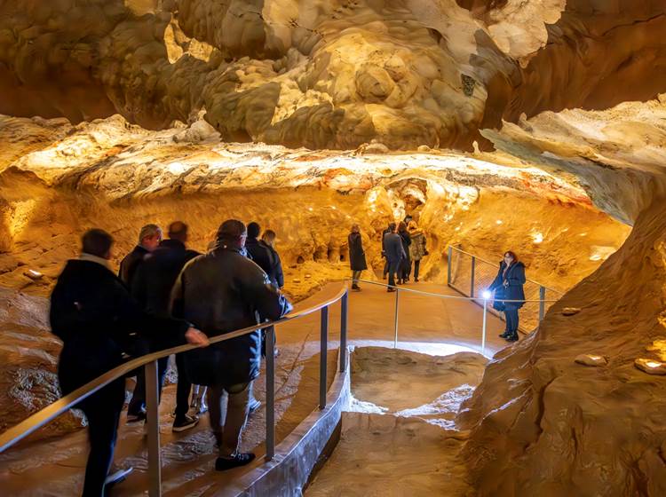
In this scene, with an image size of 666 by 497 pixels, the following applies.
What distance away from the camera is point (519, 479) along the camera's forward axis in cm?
305

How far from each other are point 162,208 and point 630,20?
11331 millimetres

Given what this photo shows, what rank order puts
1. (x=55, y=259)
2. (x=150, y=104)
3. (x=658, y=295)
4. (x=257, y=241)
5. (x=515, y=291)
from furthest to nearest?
(x=55, y=259) → (x=515, y=291) → (x=150, y=104) → (x=257, y=241) → (x=658, y=295)

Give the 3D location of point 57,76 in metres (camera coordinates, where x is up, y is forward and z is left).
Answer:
(1.98, 6.19, 3.18)

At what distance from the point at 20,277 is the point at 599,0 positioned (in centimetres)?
1019

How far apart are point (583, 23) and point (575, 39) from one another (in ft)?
0.51

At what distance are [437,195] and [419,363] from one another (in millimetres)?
8845

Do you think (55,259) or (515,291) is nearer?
(515,291)

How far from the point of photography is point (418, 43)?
189 inches

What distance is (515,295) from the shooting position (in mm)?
7703

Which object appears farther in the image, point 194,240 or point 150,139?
point 194,240

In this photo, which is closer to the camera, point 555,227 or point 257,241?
point 257,241

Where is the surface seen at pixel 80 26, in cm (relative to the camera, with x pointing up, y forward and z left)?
(239, 576, 271)

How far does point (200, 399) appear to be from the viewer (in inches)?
145

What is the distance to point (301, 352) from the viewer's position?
573 centimetres

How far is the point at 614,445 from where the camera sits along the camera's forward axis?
2809 mm

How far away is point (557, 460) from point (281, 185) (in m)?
10.9

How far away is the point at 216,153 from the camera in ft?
28.8

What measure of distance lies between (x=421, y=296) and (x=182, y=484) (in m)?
8.34

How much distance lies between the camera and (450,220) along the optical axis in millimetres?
14312

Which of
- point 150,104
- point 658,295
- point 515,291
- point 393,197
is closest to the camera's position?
point 658,295

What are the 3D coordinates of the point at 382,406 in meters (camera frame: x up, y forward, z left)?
(-1.59, 5.40, -0.50)

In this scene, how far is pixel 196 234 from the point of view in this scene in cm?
1331
